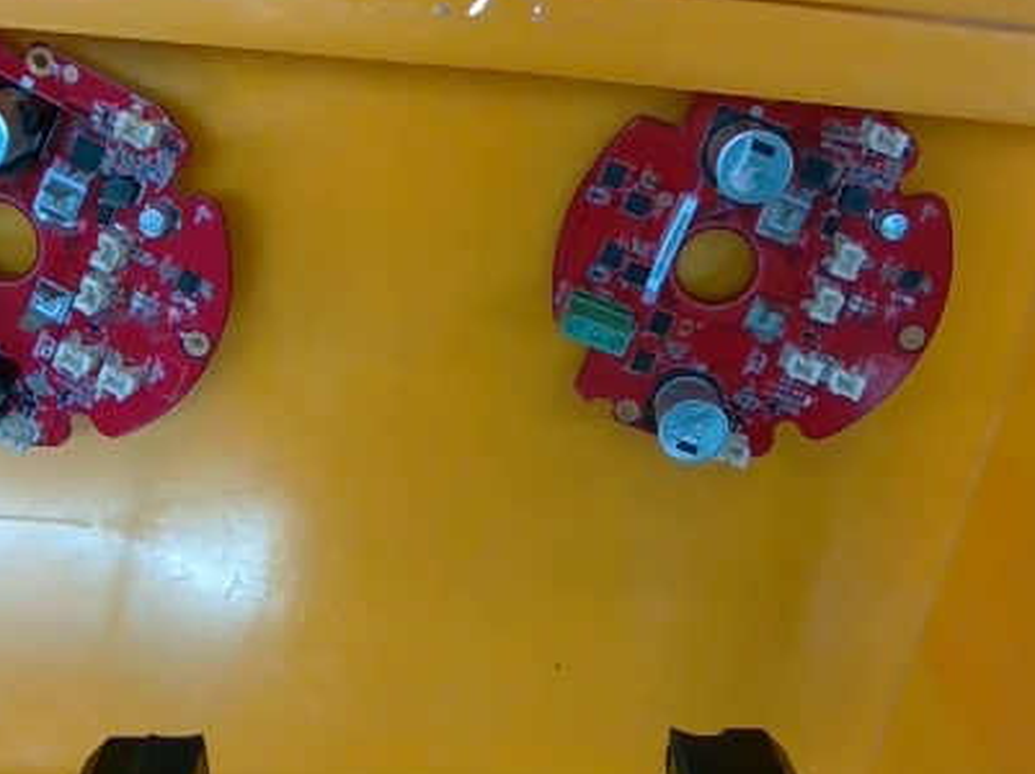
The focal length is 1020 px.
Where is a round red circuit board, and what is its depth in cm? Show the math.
Pixel: (842, 287)
Edge pixels: (555, 267), (946, 298)
Size in pixels = √((946 − 555)² + (298 − 267)²) = 392 px
Physical size ≈ 9.2 cm
Depth = focal length × physical size ÷ size in pixels = 1020 × 9.2 ÷ 392 = 23.9 cm
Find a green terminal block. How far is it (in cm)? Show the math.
Pixel: (592, 321)
Edge pixels: (562, 308), (634, 337)
Size in pixels = √((634 − 562)² + (337 − 308)²) = 78 px
Physical size ≈ 1.8 cm
Depth = focal length × physical size ÷ size in pixels = 1020 × 1.8 ÷ 78 = 23.5 cm
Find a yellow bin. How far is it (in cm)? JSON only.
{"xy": [437, 659], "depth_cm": 28.8}
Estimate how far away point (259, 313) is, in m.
0.245
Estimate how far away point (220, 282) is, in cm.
22.5
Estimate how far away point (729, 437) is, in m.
0.249
